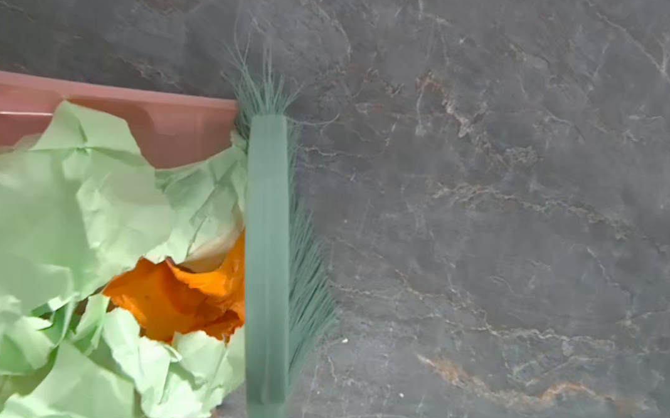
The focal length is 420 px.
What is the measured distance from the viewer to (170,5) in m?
0.17

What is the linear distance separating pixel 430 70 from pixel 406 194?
58mm

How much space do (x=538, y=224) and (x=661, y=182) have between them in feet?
0.30

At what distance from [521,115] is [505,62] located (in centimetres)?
2.8

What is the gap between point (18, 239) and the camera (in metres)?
0.12

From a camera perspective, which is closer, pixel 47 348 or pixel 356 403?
pixel 47 348

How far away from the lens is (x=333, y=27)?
196mm

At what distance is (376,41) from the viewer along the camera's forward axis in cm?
20.6

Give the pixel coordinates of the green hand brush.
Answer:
(266, 223)

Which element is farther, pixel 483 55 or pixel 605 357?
pixel 605 357

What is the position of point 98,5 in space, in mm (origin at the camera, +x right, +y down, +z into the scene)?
(-95, -76, 154)

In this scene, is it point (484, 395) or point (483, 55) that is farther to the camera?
point (484, 395)

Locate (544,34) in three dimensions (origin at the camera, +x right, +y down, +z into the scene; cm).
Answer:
(10.6, -8.6, 24.5)

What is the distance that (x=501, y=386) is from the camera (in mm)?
265

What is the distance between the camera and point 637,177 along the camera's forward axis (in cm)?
28.5

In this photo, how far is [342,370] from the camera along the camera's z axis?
0.724 feet

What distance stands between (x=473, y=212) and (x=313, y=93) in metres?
0.11

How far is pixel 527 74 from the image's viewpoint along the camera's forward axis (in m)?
0.24
